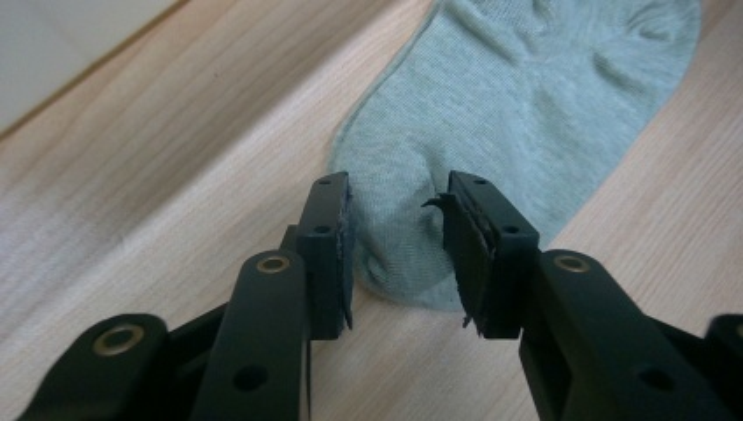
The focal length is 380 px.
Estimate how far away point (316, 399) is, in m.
0.113
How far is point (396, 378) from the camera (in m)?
0.118
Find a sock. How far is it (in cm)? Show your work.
Position in the image: (524, 86)
Edges: (405, 46), (593, 191)
Apparent span = sqrt((593 - 405)^2 + (191 - 46)^2) = 237 px
Real span: about 8.3 cm
Depth = focal length * real span / apparent span = 380 * 8.3 / 237 = 13.3 cm
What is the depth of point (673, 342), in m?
0.063
